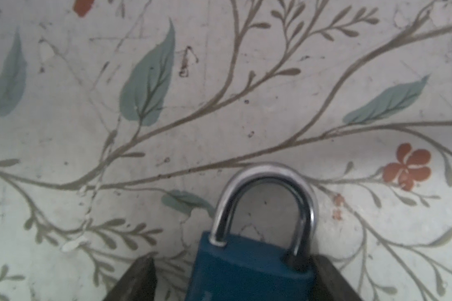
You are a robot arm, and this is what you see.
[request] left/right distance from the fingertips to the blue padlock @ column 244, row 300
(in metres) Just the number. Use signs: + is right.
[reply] 0.005
